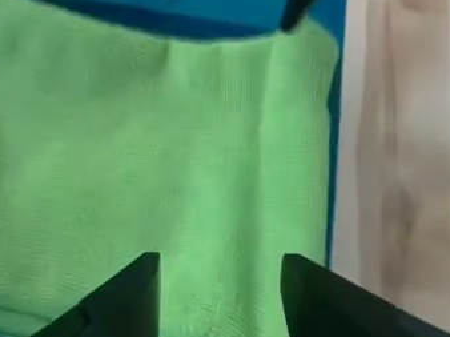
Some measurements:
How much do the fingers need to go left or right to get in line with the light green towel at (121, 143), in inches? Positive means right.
-1.5
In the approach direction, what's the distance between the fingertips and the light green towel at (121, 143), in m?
0.097
